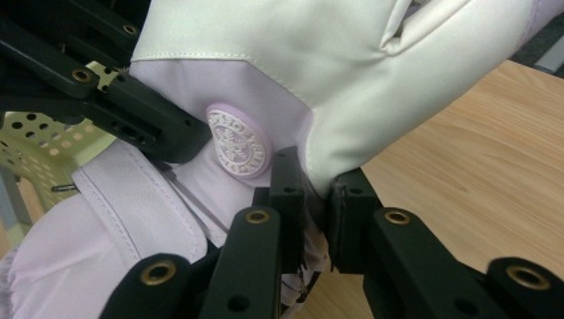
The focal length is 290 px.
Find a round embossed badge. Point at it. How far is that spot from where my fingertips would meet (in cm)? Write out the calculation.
Where the fingertips would meet: pixel (304, 181), depth: about 11.2 cm
Round embossed badge: pixel (244, 149), depth: about 9.7 cm
Forward = object depth - fingertip depth = 9.7 - 11.2 = -1.5 cm
Right of the fingertips: about -2.1 cm
Down from the fingertips: about -1.2 cm
Total distance = sqrt(forward^2 + right^2 + down^2) = sqrt((-1.5)^2 + (-2.1)^2 + (-1.2)^2) = 2.8 cm
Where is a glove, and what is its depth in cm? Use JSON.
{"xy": [318, 76], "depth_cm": 8.3}
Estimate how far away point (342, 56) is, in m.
0.078
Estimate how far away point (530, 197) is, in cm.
25.2
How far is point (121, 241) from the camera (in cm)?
9.6
